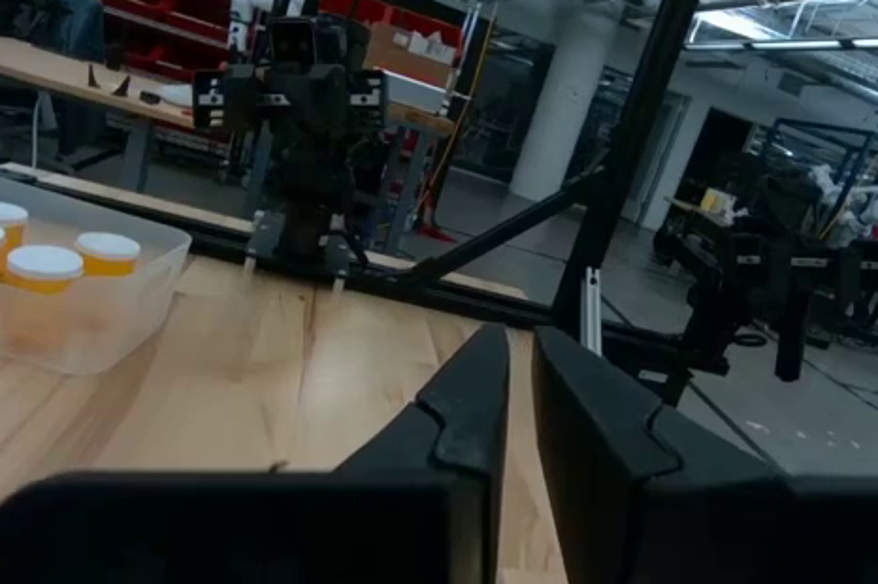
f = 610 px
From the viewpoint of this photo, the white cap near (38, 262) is 42.5cm away.
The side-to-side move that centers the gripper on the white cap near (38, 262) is 31.6cm to the left.
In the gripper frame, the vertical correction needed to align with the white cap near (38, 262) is 9.6cm down.
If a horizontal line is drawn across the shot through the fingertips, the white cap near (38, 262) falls above it.
